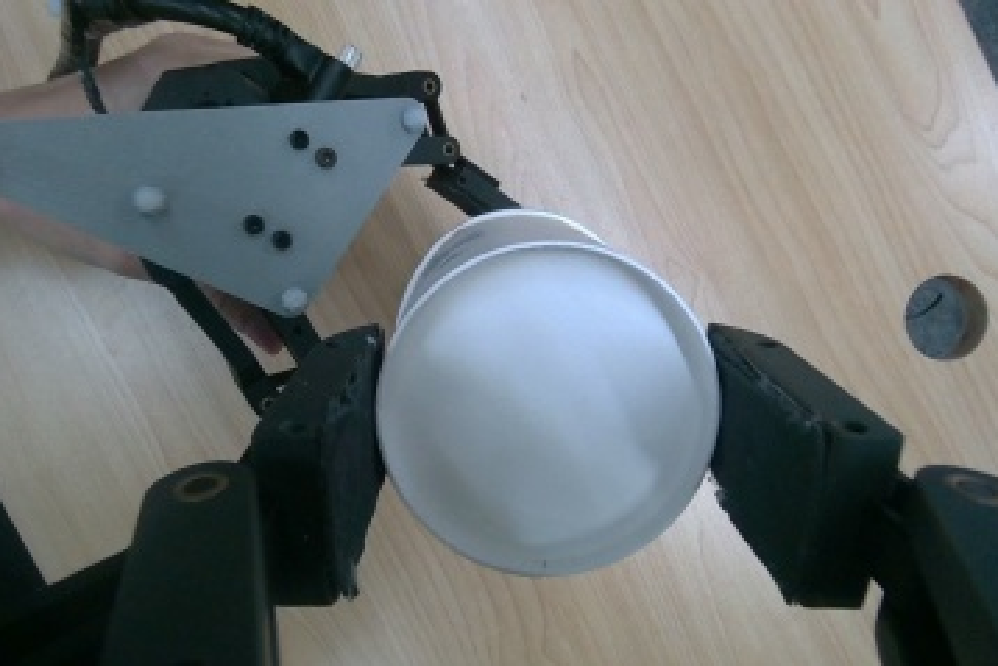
What's the grasp width for the white paper cup at x=550, y=397? In m, please. Answer: 0.050
